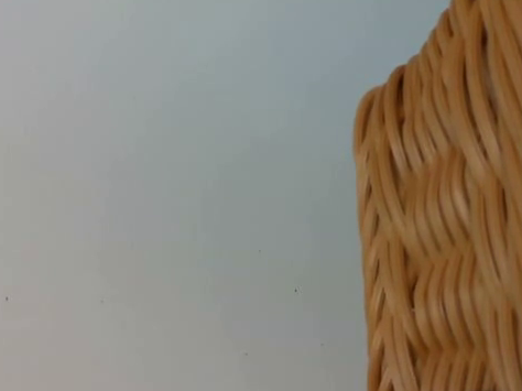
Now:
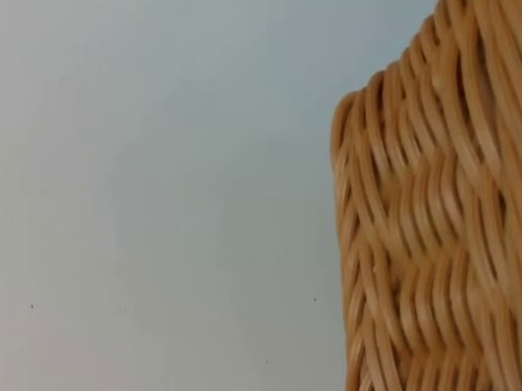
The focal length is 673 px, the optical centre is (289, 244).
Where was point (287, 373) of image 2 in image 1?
[268, 364]
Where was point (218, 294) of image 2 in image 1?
[197, 285]
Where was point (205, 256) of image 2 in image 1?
[184, 246]
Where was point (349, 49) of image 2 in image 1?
[330, 37]
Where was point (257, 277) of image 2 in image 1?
[237, 267]
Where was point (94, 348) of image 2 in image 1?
[70, 339]
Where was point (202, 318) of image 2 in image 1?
[181, 309]
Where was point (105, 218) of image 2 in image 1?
[81, 208]
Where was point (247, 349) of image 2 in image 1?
[227, 340]
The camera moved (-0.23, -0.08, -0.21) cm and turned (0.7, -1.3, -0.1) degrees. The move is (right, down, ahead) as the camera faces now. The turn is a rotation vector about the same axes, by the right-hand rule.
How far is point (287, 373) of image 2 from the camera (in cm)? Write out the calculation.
Match in image 1: (268, 364)
Lens distortion: small
Without the rotation = (268, 364) rotated by (-0.7, 1.3, 0.1) degrees = (283, 372)
Shift in x = 283 - 287 = -4 px, too small to triangulate
Estimated depth ≈ 31.3 cm
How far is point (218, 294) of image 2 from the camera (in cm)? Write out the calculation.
Match in image 1: (197, 285)
Lens distortion: small
Without the rotation = (197, 285) rotated by (-0.7, 1.3, 0.1) degrees = (212, 293)
Shift in x = 212 - 218 = -6 px, too small to triangulate
Estimated depth ≈ 30.7 cm
